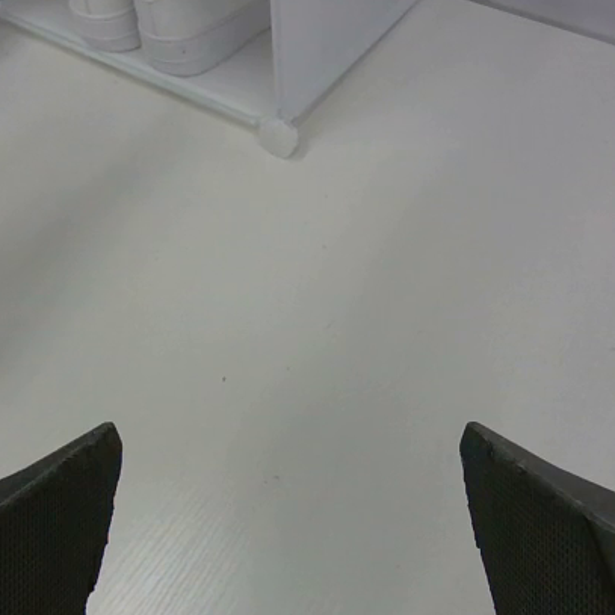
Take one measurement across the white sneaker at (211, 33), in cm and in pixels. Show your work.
Actual size ≈ 11.3 cm
Endpoints: (141, 33), (257, 33)
Size in pixels = 257 - 141 = 116 px
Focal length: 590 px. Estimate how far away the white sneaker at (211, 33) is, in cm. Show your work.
Depth = focal length * actual size / size in pixels = 590 * 11.3 / 116 = 57.5 cm
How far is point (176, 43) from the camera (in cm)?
54.2
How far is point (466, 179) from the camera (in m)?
0.499
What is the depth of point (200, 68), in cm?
56.4
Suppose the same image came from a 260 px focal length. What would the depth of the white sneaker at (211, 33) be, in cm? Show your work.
Depth = focal length * actual size / size in pixels = 260 * 11.3 / 116 = 25.3 cm
